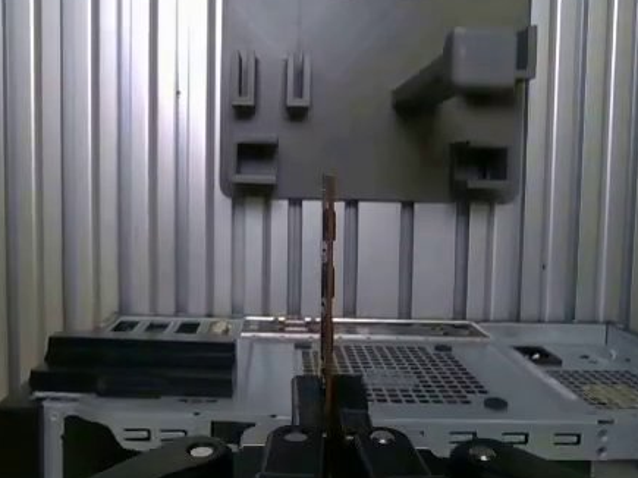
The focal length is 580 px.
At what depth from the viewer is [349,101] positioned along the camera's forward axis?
1.289 feet

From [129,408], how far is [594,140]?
13.90 inches

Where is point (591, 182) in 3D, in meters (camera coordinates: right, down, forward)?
(0.191, -0.040, 0.418)

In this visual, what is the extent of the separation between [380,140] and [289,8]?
10.8cm

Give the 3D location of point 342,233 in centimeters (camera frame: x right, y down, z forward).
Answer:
(1.6, -0.4, 40.7)

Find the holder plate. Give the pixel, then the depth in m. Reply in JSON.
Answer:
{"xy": [374, 38], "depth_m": 0.390}

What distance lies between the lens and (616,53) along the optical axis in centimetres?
41.1

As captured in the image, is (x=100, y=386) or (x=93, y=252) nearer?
(x=100, y=386)

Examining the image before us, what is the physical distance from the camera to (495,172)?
380 mm

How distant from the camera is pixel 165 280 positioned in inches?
15.78

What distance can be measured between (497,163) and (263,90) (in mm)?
161

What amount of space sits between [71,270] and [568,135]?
14.18 inches

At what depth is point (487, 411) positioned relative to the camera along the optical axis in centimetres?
25.7

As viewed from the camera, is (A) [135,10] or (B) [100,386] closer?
(B) [100,386]

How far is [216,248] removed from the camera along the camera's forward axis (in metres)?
0.40

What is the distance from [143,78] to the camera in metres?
0.39

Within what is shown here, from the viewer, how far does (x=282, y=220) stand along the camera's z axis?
0.40 meters
